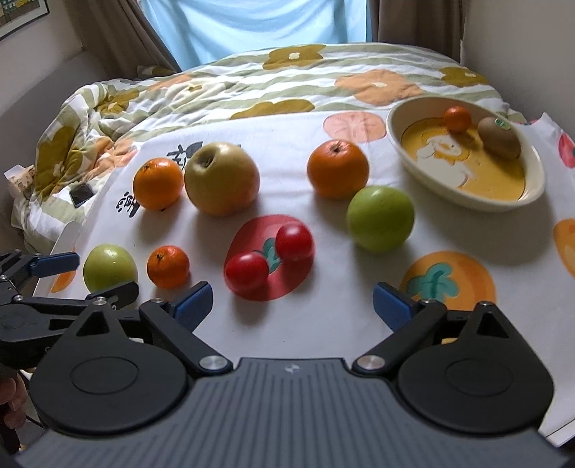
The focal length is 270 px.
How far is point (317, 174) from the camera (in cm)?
24.0
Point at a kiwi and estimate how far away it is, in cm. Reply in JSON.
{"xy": [500, 138], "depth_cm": 23.2}
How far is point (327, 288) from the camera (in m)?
0.202
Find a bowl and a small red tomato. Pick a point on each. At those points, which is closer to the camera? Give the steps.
Bowl: pixel (416, 109), depth ≈ 30.1 cm
Small red tomato: pixel (294, 241), depth ≈ 20.8 cm
Depths: 20.8 < 30.1
Closer: small red tomato
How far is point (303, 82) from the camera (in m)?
0.848
